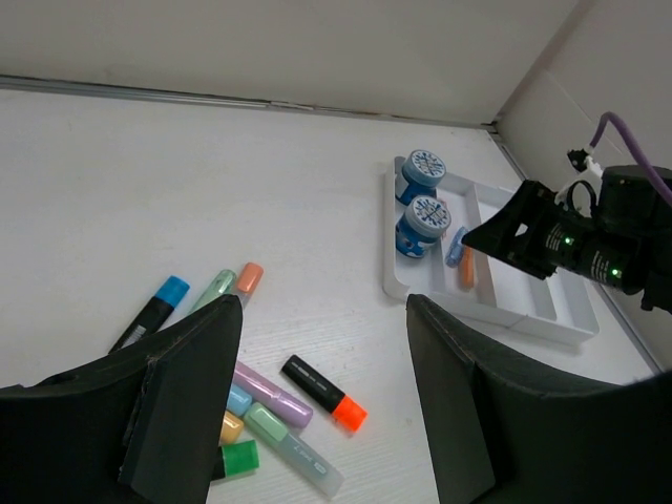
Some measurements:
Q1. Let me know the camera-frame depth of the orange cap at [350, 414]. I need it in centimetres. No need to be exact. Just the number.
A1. 43

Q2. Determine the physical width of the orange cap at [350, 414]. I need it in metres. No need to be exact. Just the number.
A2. 0.03

